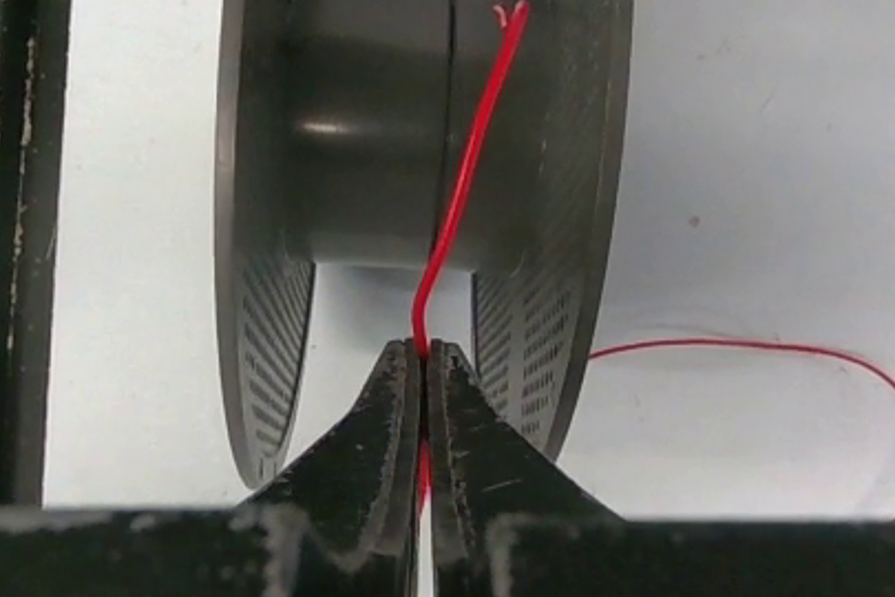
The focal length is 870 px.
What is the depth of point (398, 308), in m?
0.34
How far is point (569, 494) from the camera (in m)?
0.08
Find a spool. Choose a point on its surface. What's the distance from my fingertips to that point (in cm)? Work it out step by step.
Where the fingertips would meet: pixel (425, 360), depth ≈ 14.9 cm
Spool: pixel (356, 63), depth ≈ 20.3 cm
Forward = object depth - fingertip depth = 20.3 - 14.9 = 5.4 cm
Right of the fingertips ≈ -1.7 cm
Down from the fingertips ≈ -6.4 cm
Distance = √(forward² + right² + down²) = √(5.4² + (-1.7)² + (-6.4)²) = 8.5 cm
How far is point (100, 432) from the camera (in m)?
0.33
